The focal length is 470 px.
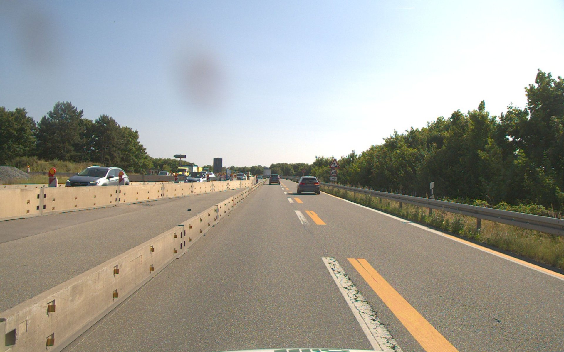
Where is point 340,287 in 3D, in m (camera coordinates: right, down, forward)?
(0.73, 1.48, 6.43)

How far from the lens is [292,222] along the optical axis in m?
15.0

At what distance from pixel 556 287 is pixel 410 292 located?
216cm

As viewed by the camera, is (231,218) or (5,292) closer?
(5,292)

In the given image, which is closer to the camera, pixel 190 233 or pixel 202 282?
pixel 202 282

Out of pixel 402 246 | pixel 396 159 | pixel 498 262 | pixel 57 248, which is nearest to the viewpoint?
pixel 498 262

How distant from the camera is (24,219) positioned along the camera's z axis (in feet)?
44.9

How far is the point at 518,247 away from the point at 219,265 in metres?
6.57

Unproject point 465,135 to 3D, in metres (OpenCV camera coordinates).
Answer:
(10.00, -1.99, 26.50)

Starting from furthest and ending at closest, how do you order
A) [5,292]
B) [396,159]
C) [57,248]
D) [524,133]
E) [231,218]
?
1. [396,159]
2. [524,133]
3. [231,218]
4. [57,248]
5. [5,292]

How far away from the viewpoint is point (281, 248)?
9.76 metres

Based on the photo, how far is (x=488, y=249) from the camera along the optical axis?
1005cm

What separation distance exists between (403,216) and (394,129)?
1003 inches

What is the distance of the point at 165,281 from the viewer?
21.8 feet

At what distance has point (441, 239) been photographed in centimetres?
1151

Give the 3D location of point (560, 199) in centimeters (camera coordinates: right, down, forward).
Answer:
(916, 84, 1588)

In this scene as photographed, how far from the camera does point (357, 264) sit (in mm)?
8154

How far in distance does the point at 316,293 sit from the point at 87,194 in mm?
14607

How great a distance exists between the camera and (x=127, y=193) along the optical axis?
22138mm

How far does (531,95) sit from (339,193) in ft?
57.1

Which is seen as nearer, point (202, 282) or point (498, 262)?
point (202, 282)

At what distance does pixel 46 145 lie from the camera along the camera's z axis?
261 feet

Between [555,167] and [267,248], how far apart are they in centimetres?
1523
